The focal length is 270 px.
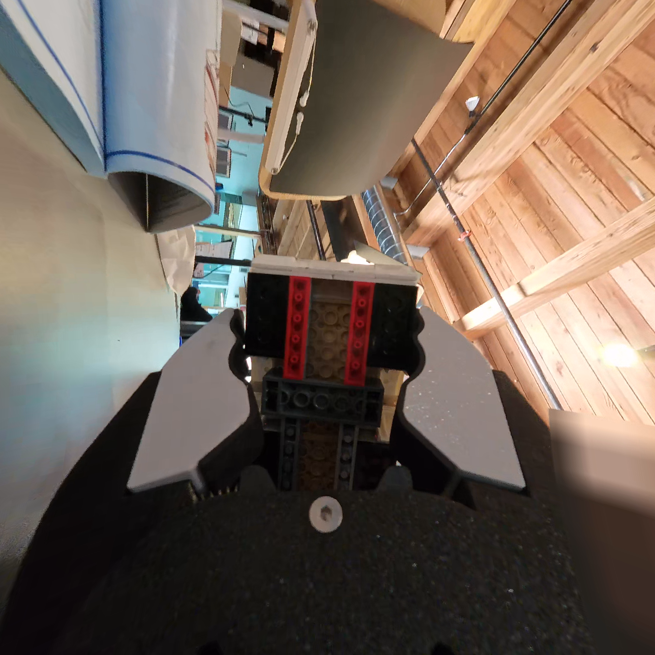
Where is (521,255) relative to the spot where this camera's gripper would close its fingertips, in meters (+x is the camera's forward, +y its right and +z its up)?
(2.240, 1.680, 0.616)

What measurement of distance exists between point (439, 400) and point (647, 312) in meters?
2.565

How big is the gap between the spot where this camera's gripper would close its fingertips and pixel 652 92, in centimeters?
294.1

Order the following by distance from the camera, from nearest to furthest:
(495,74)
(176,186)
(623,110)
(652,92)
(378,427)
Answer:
(378,427) < (176,186) < (652,92) < (623,110) < (495,74)

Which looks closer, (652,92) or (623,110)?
(652,92)

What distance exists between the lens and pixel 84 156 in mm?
88

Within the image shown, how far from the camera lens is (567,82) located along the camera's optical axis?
1.929m

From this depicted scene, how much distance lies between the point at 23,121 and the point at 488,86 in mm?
3843

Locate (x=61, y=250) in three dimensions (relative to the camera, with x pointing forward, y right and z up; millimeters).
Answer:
(79, -77, 22)

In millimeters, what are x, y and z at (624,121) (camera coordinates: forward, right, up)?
(1820, 1967, 1366)

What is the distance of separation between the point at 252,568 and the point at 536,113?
3074 mm

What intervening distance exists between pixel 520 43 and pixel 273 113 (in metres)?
3.441

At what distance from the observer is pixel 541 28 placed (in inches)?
88.95

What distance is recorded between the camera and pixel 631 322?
69.96 inches

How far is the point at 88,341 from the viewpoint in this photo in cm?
10.0

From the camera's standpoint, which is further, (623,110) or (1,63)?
(623,110)

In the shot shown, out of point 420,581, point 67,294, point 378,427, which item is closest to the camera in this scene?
point 420,581

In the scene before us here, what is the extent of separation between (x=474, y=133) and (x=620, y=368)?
98.58 inches

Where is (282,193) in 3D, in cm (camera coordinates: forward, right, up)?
(55.1, -9.0, 26.9)

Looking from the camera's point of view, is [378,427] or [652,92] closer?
[378,427]

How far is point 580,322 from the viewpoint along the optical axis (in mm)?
2016

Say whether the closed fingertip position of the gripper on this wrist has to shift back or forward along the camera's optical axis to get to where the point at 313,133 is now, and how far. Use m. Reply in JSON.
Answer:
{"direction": "forward", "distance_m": 0.322}

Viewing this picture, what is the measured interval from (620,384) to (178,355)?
2.676 metres

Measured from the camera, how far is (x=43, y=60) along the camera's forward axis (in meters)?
0.054

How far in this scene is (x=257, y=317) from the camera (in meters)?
0.108

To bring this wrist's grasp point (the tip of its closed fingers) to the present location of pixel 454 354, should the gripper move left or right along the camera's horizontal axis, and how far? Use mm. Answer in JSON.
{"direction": "right", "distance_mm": 44}

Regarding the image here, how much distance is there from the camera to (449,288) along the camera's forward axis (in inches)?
121.67
